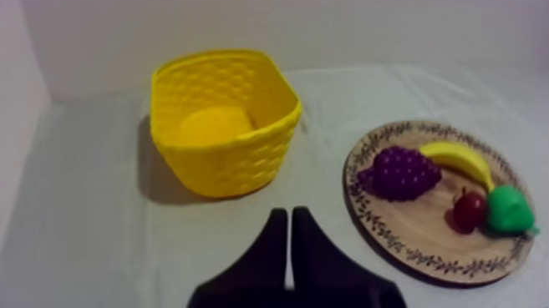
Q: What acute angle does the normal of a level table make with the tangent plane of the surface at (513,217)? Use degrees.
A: 28
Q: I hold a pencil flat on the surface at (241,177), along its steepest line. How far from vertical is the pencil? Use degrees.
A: 7
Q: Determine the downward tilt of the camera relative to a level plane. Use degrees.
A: 44
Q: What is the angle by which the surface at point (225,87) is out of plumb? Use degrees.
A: 8
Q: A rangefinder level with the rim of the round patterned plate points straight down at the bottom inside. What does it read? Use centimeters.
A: 1.3
